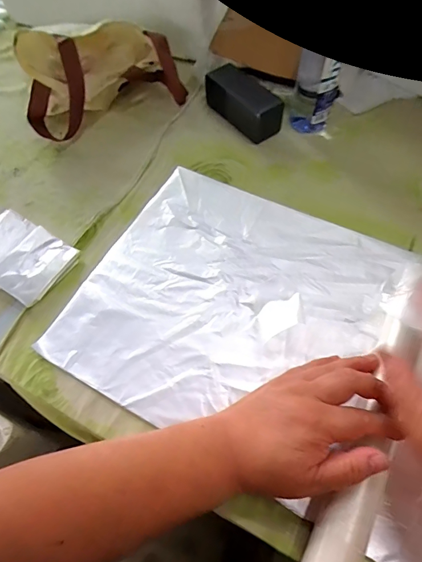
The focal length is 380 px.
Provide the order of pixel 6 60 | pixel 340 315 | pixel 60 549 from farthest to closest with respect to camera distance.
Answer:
pixel 6 60, pixel 340 315, pixel 60 549

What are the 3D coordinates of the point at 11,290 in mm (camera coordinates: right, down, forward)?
(-229, 11, 435)

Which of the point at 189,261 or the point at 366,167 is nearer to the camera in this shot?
the point at 189,261

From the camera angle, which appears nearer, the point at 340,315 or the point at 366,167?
the point at 340,315

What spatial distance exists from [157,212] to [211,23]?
0.352 metres

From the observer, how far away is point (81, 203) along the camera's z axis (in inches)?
20.10

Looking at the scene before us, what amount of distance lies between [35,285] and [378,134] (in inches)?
20.51

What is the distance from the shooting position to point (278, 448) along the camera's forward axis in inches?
11.40

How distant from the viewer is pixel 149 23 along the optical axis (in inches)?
25.77

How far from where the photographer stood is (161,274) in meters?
0.456

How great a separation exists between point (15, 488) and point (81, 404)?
119 mm

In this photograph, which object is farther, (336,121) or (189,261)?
(336,121)

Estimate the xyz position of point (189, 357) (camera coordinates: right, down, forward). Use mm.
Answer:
(-23, 81, 402)

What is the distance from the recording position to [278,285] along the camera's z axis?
0.407m

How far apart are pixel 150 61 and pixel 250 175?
0.275m

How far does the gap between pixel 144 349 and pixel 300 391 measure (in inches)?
6.73

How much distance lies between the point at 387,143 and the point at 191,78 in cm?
33.5

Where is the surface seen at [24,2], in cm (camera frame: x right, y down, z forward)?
(-42.4, -63.2, 86.2)

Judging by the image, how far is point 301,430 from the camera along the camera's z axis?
0.292 metres

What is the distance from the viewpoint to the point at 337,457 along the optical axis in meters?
0.289

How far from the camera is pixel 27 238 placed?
465 millimetres

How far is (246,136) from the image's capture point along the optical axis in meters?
0.564

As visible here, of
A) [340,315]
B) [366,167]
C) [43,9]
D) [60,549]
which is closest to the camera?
[60,549]
